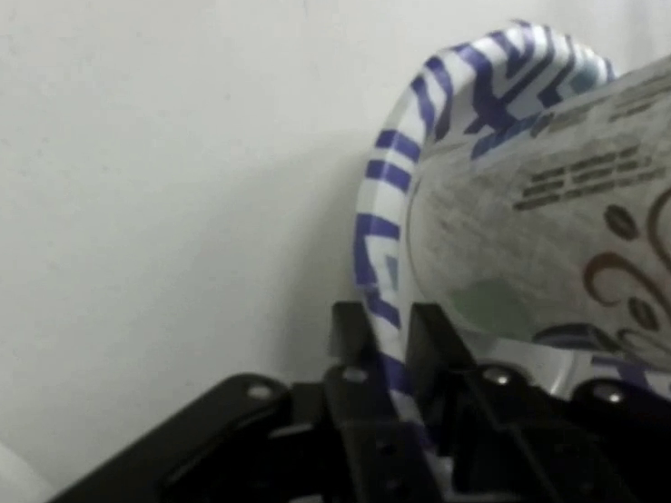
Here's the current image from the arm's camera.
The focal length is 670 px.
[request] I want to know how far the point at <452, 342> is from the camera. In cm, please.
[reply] It's roughly 14.5 cm from the lens.
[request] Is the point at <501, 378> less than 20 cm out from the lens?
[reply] Yes.
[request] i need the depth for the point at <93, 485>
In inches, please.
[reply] Depth: 3.6 in.
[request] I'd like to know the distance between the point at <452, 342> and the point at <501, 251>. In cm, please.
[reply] It's about 4.6 cm.
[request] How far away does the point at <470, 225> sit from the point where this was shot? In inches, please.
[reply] Roughly 7.5 in from the viewpoint.
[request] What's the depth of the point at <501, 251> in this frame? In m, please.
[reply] Around 0.182 m.
